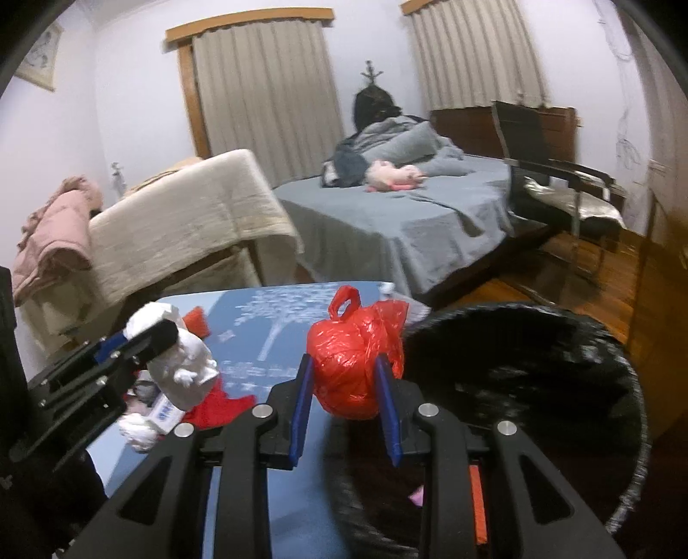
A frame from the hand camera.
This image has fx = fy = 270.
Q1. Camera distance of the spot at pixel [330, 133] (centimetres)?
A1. Its depth is about 257.3 centimetres.

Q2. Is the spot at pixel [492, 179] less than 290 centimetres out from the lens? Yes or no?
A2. Yes.

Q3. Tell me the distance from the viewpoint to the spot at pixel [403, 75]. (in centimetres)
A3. About 247.8 centimetres from the camera.

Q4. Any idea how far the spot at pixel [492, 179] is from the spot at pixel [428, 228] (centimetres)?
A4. Estimated: 78.4 centimetres.

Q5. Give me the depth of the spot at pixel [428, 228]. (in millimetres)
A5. Roughly 885 millimetres from the viewpoint.

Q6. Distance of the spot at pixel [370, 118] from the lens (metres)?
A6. Its depth is about 2.554 metres.

